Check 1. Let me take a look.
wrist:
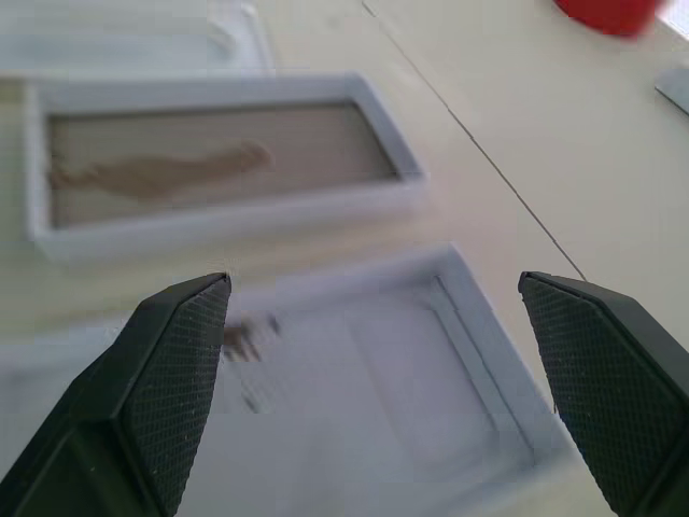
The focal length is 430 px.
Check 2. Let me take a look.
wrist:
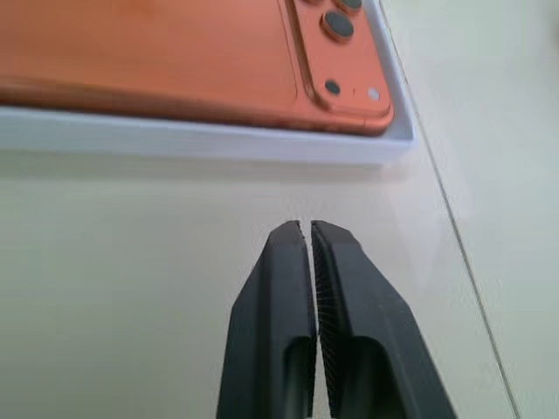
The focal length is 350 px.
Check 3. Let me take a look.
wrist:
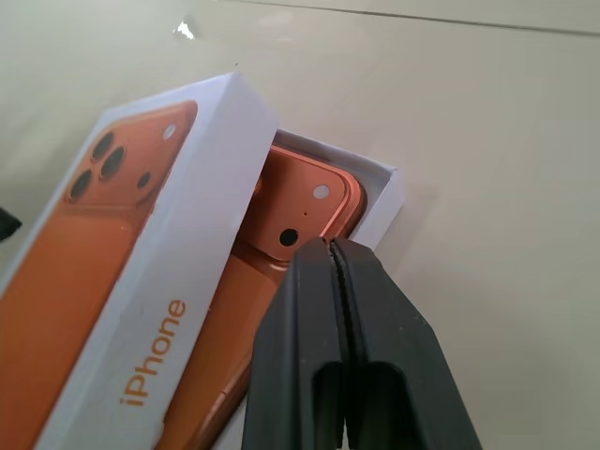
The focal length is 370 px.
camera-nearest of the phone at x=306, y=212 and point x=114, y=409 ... point x=114, y=409
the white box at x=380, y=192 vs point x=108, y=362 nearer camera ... point x=108, y=362
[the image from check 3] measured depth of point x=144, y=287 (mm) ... 102
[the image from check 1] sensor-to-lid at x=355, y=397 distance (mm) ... 174
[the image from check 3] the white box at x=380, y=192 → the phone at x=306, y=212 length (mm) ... 27
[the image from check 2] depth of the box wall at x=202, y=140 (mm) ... 120
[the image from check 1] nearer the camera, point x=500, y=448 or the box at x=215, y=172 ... point x=500, y=448
